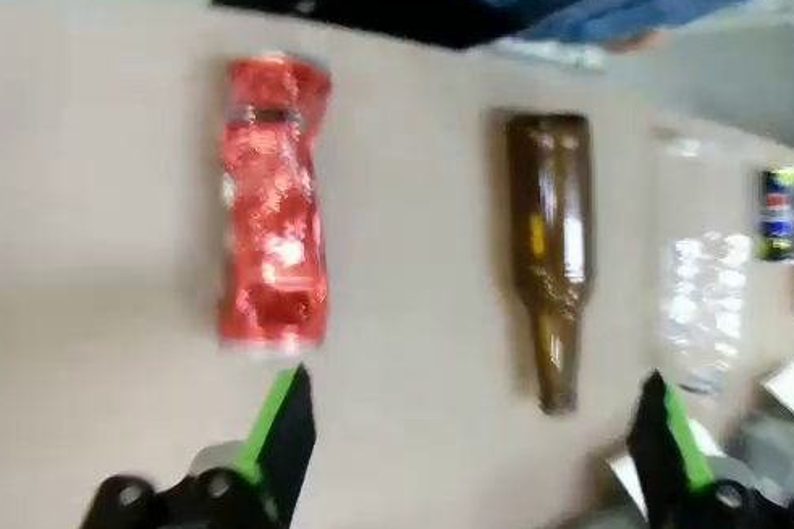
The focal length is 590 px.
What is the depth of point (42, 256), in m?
0.22
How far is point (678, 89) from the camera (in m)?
2.02
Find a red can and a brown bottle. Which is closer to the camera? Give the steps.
Red can: pixel (274, 311), depth: about 24.3 cm
Brown bottle: pixel (547, 144), depth: about 34.0 cm
Compare the depths: 24.3 < 34.0
Closer to the camera: red can
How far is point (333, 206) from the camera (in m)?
0.31
